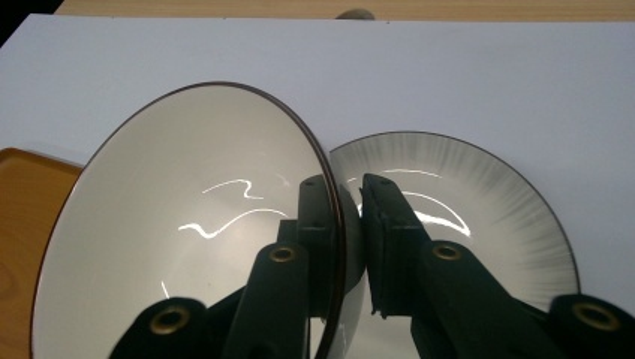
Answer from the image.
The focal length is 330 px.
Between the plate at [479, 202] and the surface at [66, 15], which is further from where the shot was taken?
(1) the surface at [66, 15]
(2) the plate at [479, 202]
1
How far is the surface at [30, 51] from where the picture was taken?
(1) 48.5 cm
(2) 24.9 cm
1
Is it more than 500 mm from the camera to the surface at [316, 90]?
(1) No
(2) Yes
1
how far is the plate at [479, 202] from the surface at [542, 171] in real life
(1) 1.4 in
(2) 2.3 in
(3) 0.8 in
2
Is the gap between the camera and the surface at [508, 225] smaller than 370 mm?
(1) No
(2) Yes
2
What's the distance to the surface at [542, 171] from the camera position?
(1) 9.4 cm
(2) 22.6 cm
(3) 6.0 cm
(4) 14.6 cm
2
